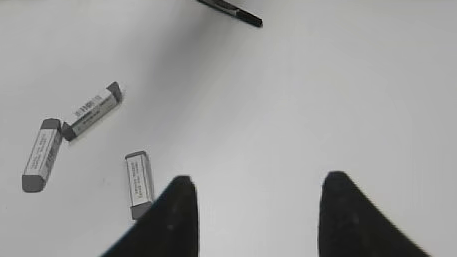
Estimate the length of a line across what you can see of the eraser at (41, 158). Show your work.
Real size ≈ 6.4 cm
Endpoints: (29, 192), (57, 119)
Apparent size = √((57 − 29)² + (192 − 119)²) = 78 px
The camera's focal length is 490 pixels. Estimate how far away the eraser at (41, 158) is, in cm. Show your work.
Distance from the camera = focal length × real size ÷ apparent size = 490 × 6.4 ÷ 78 = 40.2 cm
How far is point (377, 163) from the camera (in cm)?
37.9
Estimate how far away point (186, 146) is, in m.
0.402
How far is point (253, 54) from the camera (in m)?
0.459
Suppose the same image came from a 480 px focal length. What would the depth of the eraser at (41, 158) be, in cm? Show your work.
Distance from the camera = focal length × real size ÷ apparent size = 480 × 6.4 ÷ 78 = 39.4 cm
